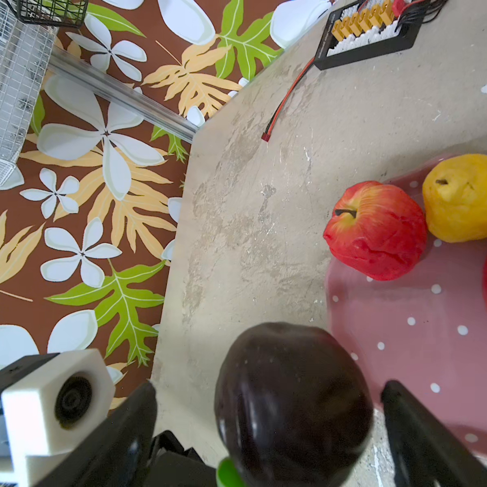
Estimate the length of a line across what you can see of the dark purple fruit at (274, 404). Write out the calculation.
True size ≈ 5.6 cm
Edges: (214, 404), (372, 404)
Size in the image = 372 - 214 = 158 px
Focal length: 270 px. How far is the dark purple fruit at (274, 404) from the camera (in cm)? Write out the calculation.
Distance from the camera = focal length · true size / size in the image = 270 · 5.6 / 158 = 9.6 cm
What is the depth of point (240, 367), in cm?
9.8
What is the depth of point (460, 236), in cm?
18.7
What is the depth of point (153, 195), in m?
0.71
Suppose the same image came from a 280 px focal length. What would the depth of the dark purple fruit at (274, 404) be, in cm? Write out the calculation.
Distance from the camera = focal length · true size / size in the image = 280 · 5.6 / 158 = 9.9 cm
